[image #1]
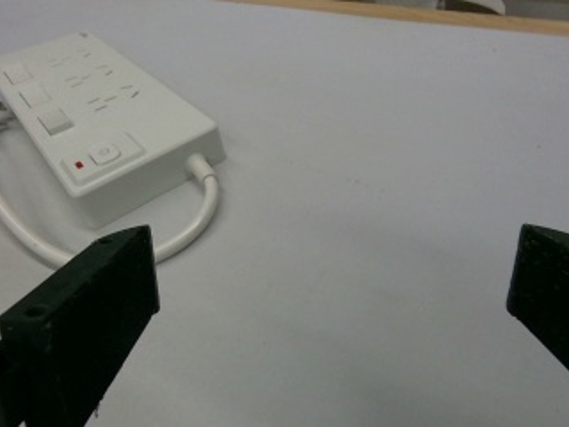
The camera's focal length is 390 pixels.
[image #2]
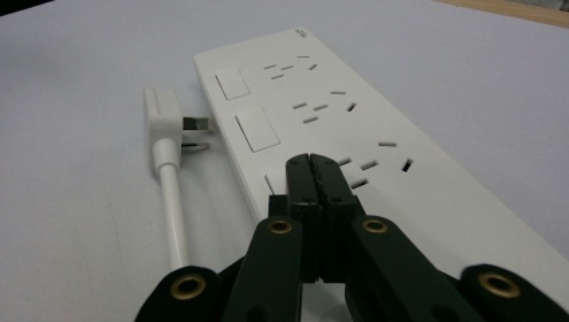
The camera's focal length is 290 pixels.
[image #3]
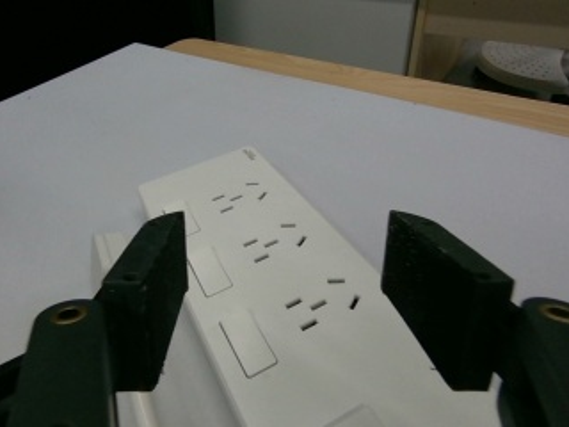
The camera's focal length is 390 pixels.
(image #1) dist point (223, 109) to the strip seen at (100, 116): 8.1 cm
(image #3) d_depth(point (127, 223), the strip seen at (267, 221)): 4.2 cm
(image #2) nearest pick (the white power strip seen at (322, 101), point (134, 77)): the white power strip seen at (322, 101)
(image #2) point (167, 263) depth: 12.6 cm
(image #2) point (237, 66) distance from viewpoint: 18.4 cm
